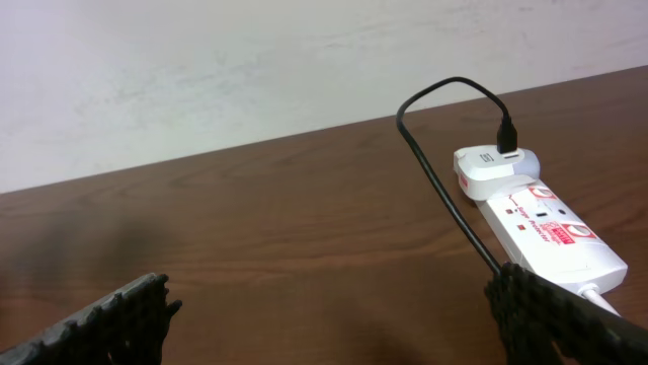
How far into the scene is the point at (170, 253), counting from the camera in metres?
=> about 0.407 meters
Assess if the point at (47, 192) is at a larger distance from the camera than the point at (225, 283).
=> yep
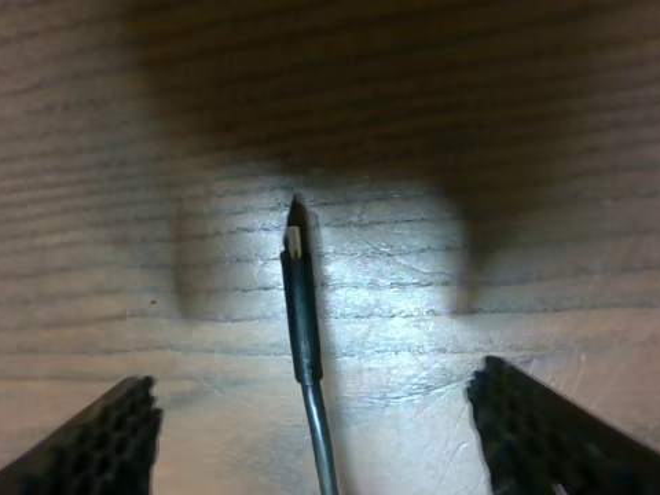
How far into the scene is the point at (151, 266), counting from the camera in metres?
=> about 0.103 meters
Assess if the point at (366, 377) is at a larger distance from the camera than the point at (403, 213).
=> yep
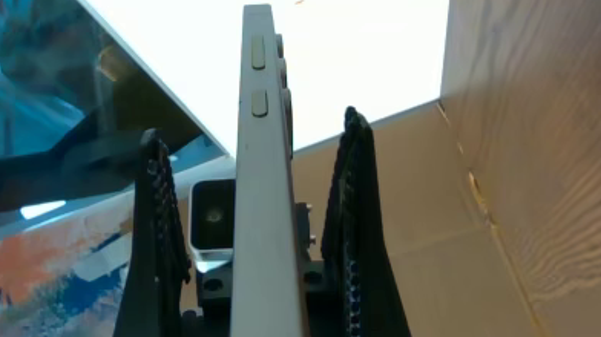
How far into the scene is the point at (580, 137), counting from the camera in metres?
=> about 0.405 meters
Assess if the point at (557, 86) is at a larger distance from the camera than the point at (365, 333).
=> yep
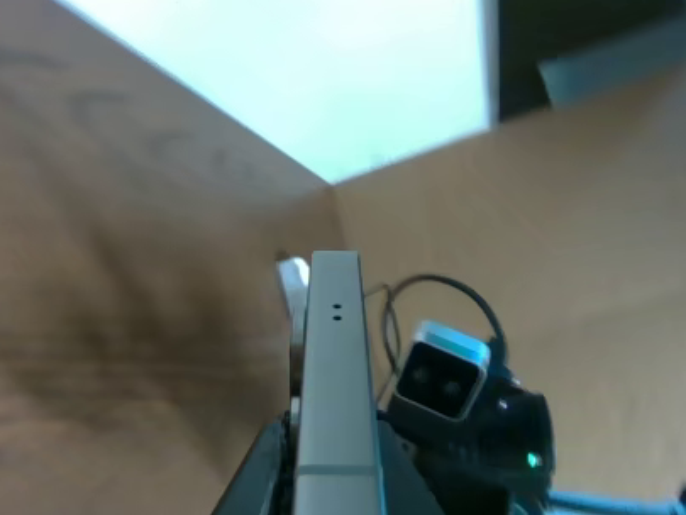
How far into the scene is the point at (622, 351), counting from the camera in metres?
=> about 1.033 meters
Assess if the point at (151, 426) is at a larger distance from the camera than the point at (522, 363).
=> nope
